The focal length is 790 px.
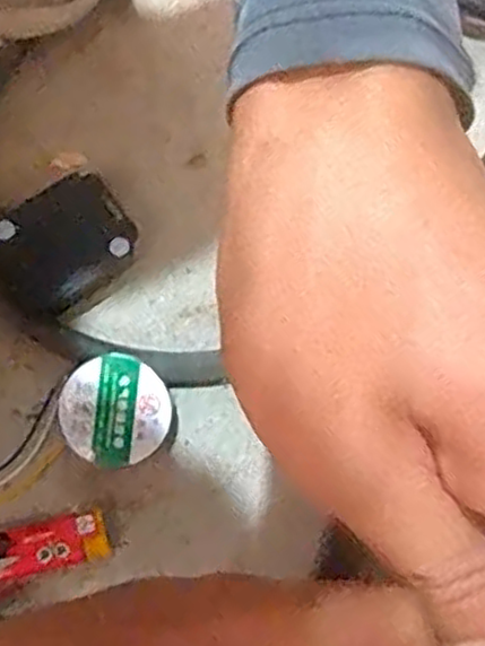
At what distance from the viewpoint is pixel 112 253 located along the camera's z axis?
1.343 ft

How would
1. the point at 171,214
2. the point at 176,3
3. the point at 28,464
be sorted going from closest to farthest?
the point at 28,464, the point at 171,214, the point at 176,3

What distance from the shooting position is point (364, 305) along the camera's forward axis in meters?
0.14

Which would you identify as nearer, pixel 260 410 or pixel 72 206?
pixel 260 410

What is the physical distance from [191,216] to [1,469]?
0.17 m

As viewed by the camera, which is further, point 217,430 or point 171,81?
point 171,81

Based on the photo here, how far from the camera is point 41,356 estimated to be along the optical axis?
40.9cm

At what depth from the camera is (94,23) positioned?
0.48 m

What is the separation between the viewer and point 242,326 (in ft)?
0.52

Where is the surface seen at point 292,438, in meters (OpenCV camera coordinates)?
(0.010, 0.023, 0.155)

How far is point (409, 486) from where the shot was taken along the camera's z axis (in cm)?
14.5

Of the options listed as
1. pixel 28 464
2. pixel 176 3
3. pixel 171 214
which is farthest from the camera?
pixel 176 3

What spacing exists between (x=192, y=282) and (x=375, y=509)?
0.30m

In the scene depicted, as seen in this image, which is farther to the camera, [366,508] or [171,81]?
[171,81]

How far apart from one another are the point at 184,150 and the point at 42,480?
20.3cm

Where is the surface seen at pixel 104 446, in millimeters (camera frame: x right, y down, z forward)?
(-69, 62, 388)

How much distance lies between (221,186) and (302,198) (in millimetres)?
310

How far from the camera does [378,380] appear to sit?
0.14 meters

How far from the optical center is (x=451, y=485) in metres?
0.15

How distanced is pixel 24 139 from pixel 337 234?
34.6cm

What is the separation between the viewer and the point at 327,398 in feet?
0.47

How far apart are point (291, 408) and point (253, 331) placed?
0.02 metres

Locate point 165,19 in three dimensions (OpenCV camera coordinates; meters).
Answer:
(-0.047, -0.186, 0.489)
